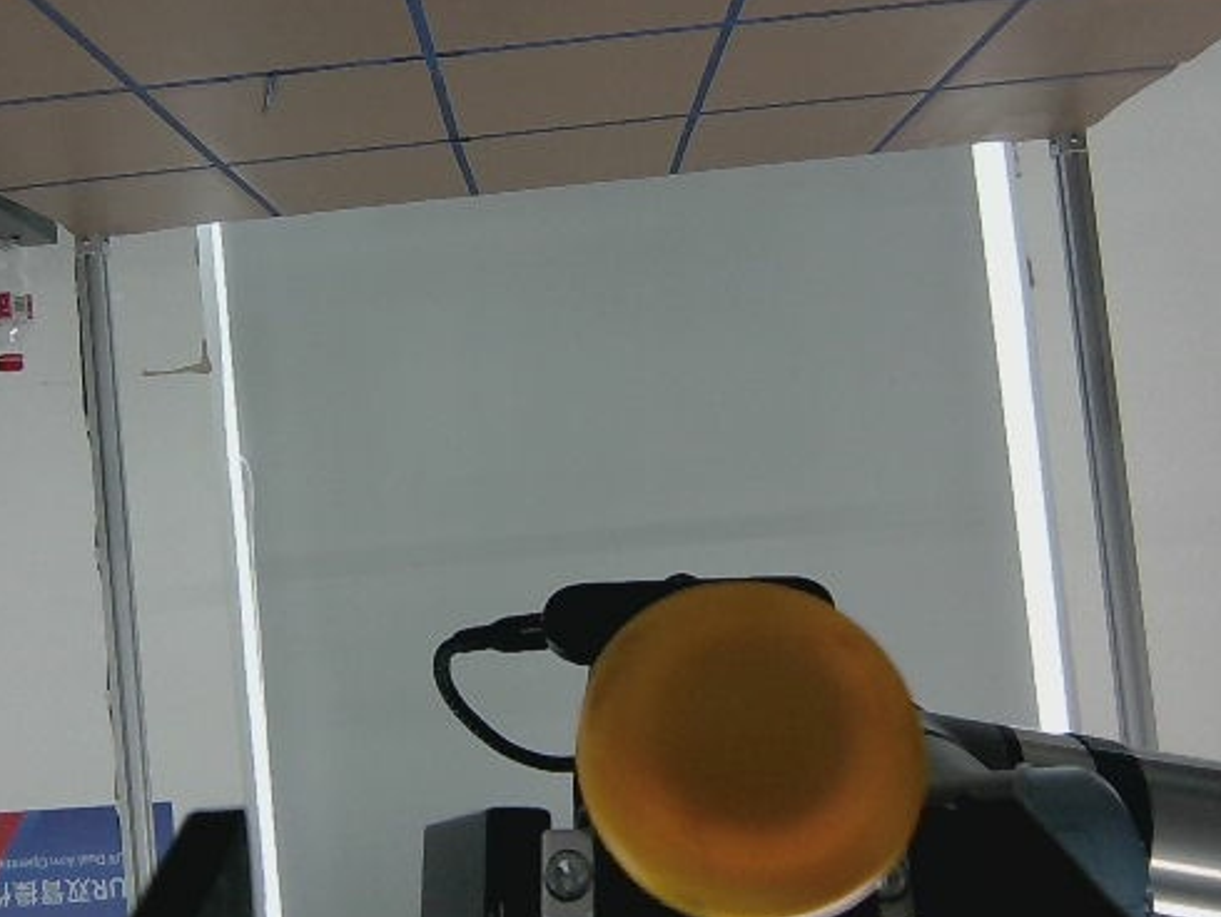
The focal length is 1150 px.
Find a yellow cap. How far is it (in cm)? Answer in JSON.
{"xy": [751, 753], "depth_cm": 13.0}
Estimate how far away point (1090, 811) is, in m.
0.407
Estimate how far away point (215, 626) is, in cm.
260.2
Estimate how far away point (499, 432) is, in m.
2.586
